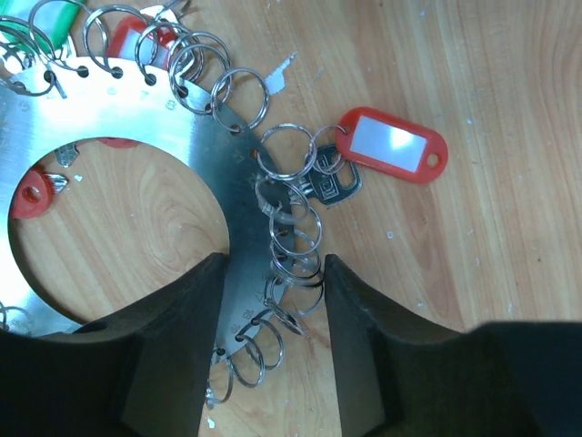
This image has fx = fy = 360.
<question>In image coordinates, is the green tag near (55, 15) located right or left of the red tag near (403, 149)?</question>
<answer>left</answer>
<question>In the direction the gripper is pointing, would moving 1 cm take the fingertips beyond the key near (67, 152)?</question>
<answer>no</answer>
<question>Is the hand placed to the right of the key?</question>
<answer>yes</answer>
<question>Which vertical direction in the frame gets the green tag near (55, 15) over to the red tag near (403, 149)?</question>
<answer>down</answer>
<question>Along the gripper's pointing axis, does a displacement of 5.6 cm bring the fingertips beyond the plane level with the red tag near (403, 149)?</question>
<answer>yes</answer>
<question>To get the key onto the green tag near (55, 15), is the required image direction down or up?</question>
<answer>up</answer>
